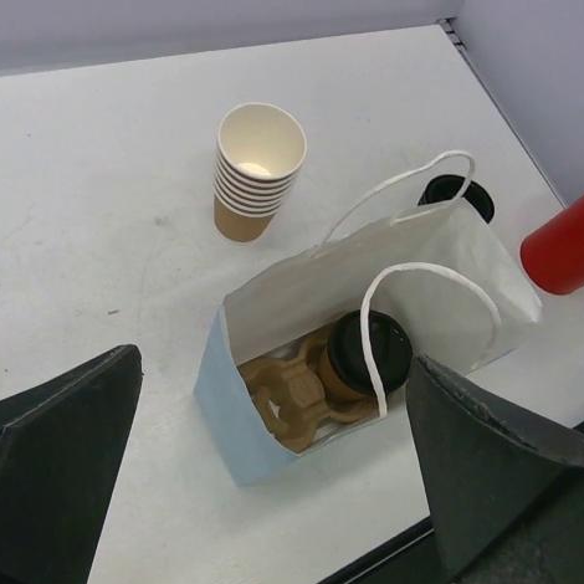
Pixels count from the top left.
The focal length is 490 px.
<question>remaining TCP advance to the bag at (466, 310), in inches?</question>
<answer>7.0 inches</answer>
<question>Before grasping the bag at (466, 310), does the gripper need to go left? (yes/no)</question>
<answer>no</answer>
